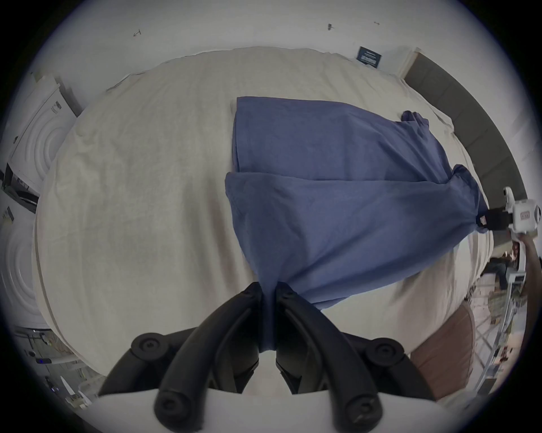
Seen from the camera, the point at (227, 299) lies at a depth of 157 mm.
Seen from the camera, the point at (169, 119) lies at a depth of 232 mm.
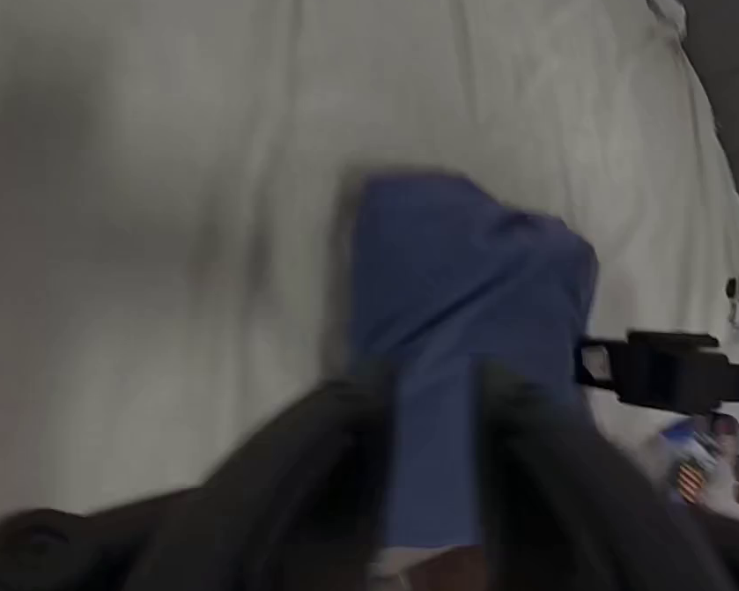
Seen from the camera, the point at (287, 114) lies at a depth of 237 mm.
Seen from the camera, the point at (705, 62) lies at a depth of 717 mm.
